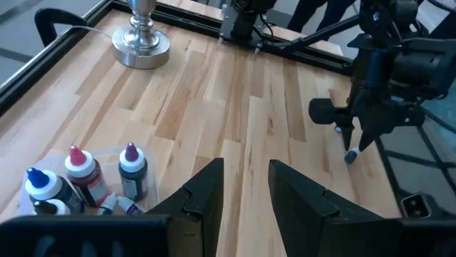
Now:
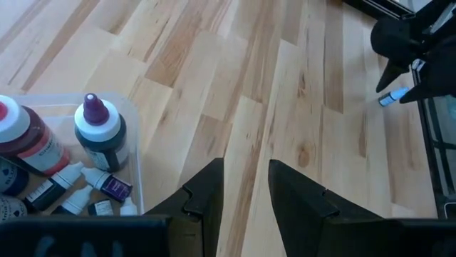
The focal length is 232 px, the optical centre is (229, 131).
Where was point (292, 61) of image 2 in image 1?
[261, 109]
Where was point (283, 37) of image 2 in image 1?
[252, 93]
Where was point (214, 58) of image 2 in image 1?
[201, 116]
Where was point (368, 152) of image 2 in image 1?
[330, 168]
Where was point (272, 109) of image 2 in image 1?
[249, 146]
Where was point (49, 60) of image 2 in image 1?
[91, 133]
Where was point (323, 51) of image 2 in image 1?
[284, 98]
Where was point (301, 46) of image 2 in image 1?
[267, 98]
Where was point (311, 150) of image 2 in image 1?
hidden
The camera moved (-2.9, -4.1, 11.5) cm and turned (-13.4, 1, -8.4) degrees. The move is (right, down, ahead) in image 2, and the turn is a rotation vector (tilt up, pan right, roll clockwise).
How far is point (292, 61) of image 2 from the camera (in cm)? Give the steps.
Match in image 1: (261, 109)
Lens distortion: small
Without the rotation = (261, 109) rotated by (13.4, -1, 8.4) degrees = (265, 57)
Disparity in x = 265 − 292 = -27 px
Pixels from centre = 265 − 229 = 36 px
Depth = (focal length × move right − pixels from centre × move ahead) ÷ disparity = (232 × (-2.9) − 36 × 11.5) ÷ (-27) = (-672.8 − 414) ÷ (-27) = -1086.8 ÷ (-27) = 40.3 cm
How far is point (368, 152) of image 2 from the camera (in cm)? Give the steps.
Match in image 1: (330, 168)
Lens distortion: small
Without the rotation = (330, 168) rotated by (13.4, -1, 8.4) degrees = (321, 127)
Disparity in x = 321 − 368 = -47 px
Pixels from centre = 321 − 229 = 92 px
Depth = (focal length × move right − pixels from centre × move ahead) ÷ disparity = (232 × (-2.9) − 92 × 11.5) ÷ (-47) = (-672.8 − 1058) ÷ (-47) = -1730.8 ÷ (-47) = 36.8 cm
